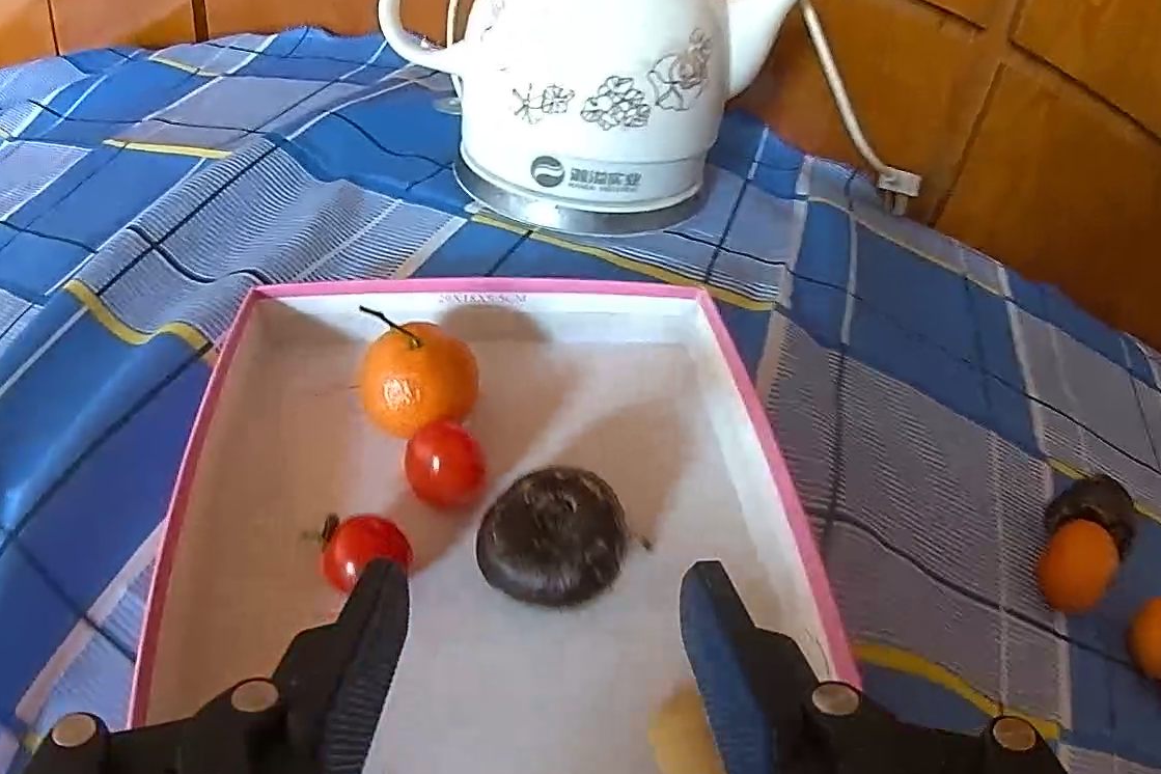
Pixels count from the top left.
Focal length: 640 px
The real-world width of the small red tomato seen at (445,471) is close to 3 centimeters.
The orange seen at (1079,560) is at a depth of 18 centimeters.
The distance from the camera to the dark fruit seen at (555,536) is 18 centimeters.
